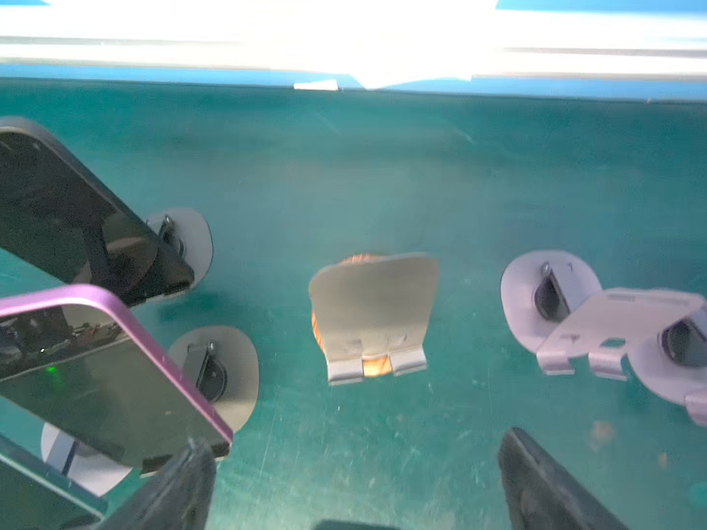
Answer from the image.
To shove the purple phone near x=58, y=348 toward the middle of the image, which side of it do you press on, left or right?

left

Which way, right or left, should the robot turn its wrist to bring the purple phone near x=58, y=348 to the middle of the picture?

left

